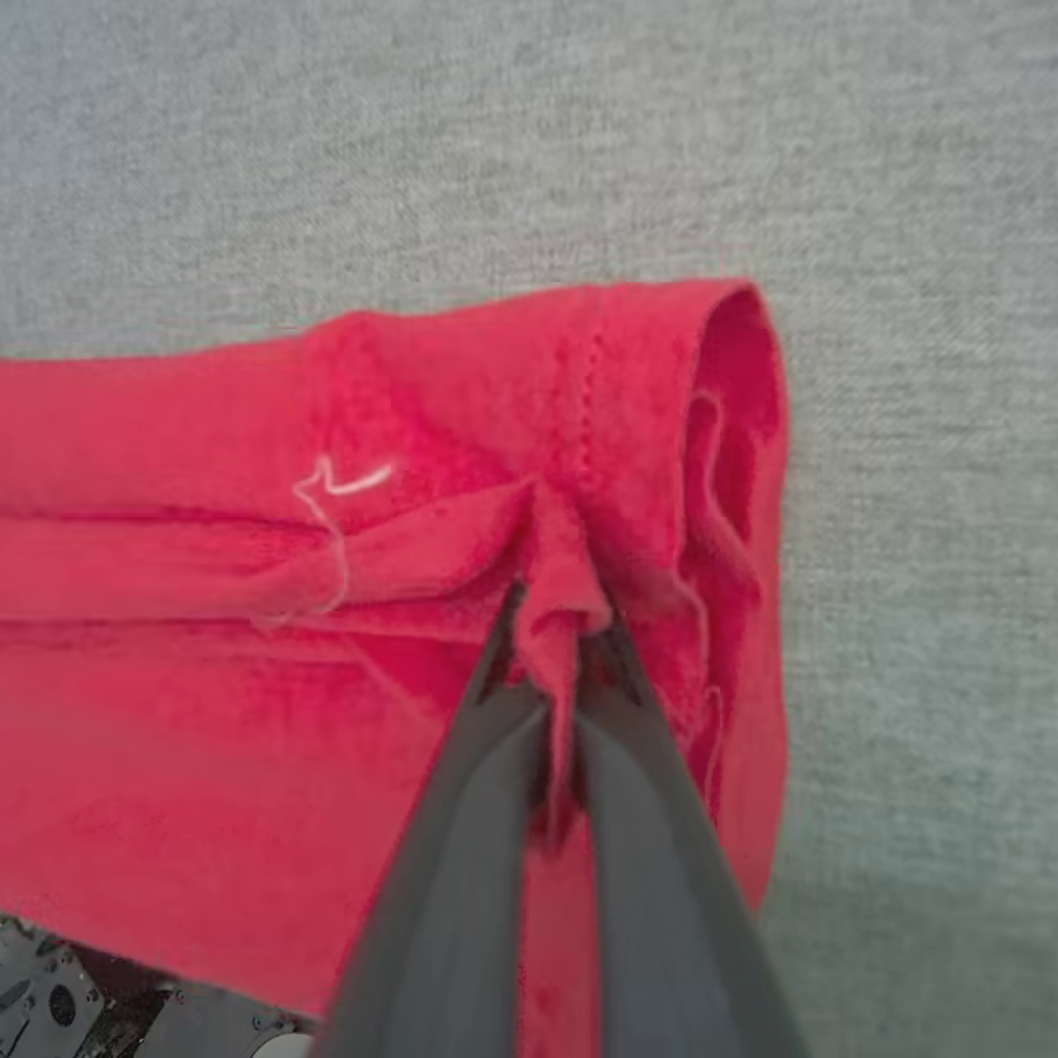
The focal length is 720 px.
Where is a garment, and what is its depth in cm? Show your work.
Position in the image: (202, 541)
Edge pixels: (175, 971), (192, 354)
Size in pixels = √((192 − 175)² + (971 − 354)²) = 617 px
Actual size ≈ 11.7 cm
Depth = focal length × actual size / size in pixels = 720 × 11.7 / 617 = 13.7 cm
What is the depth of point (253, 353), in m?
0.12
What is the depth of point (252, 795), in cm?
13.1
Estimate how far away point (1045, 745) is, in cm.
8.8
